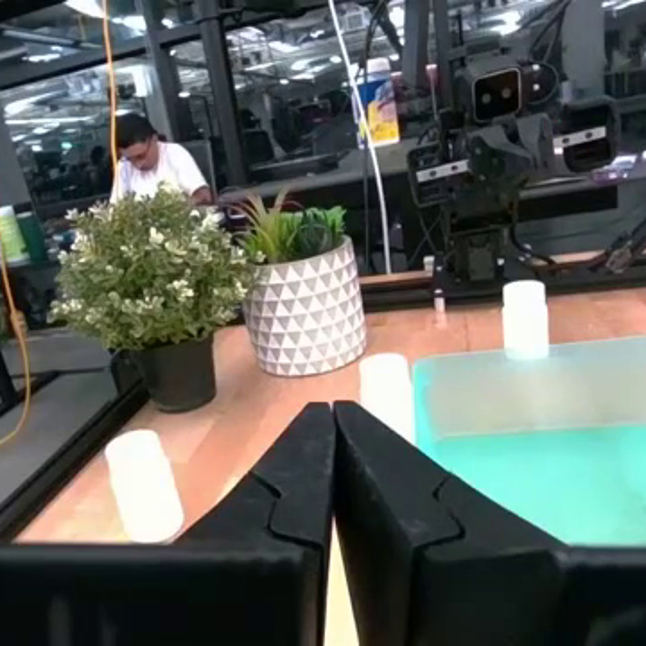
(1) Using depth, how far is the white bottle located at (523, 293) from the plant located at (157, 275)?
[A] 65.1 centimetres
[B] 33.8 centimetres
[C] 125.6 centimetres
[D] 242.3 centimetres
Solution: B
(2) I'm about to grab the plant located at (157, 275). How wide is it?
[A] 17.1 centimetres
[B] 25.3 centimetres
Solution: A
